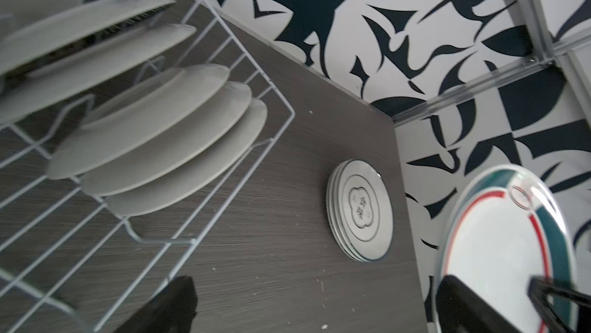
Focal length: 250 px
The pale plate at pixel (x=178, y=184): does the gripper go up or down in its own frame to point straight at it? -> down
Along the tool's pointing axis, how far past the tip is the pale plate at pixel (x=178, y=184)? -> approximately 4.0 inches
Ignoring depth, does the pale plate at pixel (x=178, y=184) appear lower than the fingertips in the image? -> no
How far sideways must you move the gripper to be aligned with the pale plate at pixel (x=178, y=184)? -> 4.0 inches left
